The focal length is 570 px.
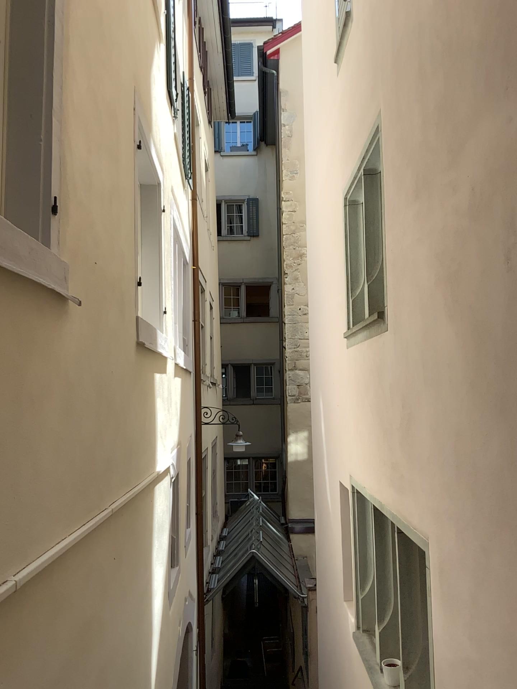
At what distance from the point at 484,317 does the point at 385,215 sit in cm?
167

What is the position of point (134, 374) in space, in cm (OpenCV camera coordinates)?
(-80, 20, 365)

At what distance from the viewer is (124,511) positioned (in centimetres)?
318

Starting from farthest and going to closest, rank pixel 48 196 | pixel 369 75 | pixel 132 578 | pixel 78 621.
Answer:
pixel 369 75, pixel 132 578, pixel 78 621, pixel 48 196

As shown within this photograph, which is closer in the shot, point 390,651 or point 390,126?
point 390,126

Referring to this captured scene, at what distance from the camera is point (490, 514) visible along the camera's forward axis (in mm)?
2123

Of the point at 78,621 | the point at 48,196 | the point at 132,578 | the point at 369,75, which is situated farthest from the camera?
the point at 369,75

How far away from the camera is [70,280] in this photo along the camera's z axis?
90.3 inches

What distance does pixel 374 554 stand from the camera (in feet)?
13.2

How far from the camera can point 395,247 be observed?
11.2 feet

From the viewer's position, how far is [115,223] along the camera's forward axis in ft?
9.96

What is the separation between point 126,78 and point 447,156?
2034mm

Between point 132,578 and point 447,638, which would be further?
point 132,578

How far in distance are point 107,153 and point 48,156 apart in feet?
2.59

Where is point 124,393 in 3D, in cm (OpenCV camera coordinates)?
(-77, 29, 325)

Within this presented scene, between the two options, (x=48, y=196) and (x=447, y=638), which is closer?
(x=48, y=196)

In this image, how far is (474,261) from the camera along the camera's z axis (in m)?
2.26

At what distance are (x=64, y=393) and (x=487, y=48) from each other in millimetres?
2031

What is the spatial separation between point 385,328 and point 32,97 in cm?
248

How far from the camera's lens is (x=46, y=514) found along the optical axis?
6.59 feet

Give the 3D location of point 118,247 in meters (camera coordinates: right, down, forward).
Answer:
(-0.76, -0.51, 3.09)

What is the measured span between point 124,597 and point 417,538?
1.64 meters

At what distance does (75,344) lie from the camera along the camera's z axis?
93.3 inches
